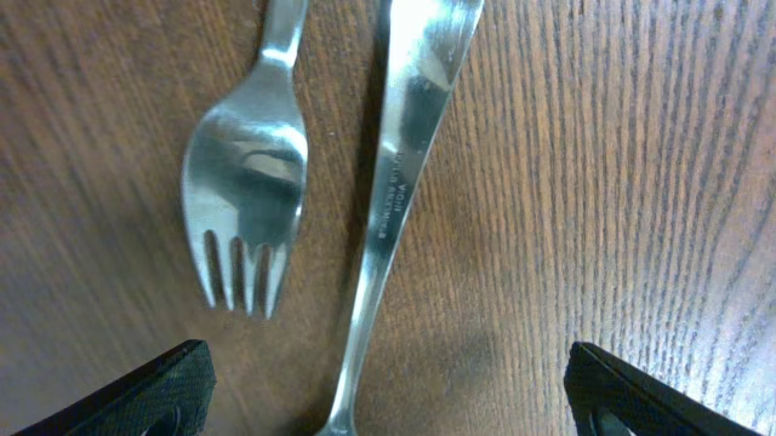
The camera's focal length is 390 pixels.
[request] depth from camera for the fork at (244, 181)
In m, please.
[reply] 0.087 m
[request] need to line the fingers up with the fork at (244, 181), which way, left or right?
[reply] left
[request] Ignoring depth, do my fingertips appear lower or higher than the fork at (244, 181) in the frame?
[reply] lower
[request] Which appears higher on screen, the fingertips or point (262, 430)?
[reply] the fingertips
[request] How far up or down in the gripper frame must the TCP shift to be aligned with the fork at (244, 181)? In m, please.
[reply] up 0.042 m
